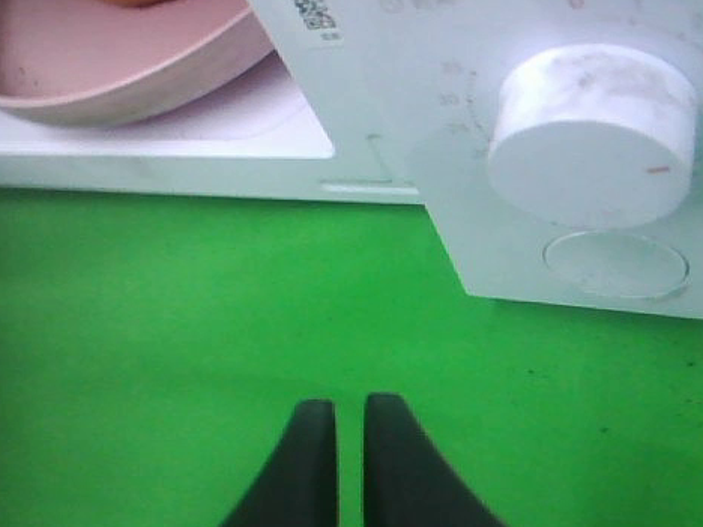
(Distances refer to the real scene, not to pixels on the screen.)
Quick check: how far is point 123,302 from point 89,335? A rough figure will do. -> about 19 mm
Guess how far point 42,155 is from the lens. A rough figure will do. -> about 317 mm
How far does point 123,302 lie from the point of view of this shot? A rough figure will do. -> about 310 mm
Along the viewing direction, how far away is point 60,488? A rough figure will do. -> about 275 mm
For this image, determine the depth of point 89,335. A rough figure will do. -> about 307 mm
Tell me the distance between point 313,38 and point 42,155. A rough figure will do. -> about 203 mm
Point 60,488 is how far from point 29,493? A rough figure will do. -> about 14 mm
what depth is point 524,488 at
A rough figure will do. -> about 230 mm
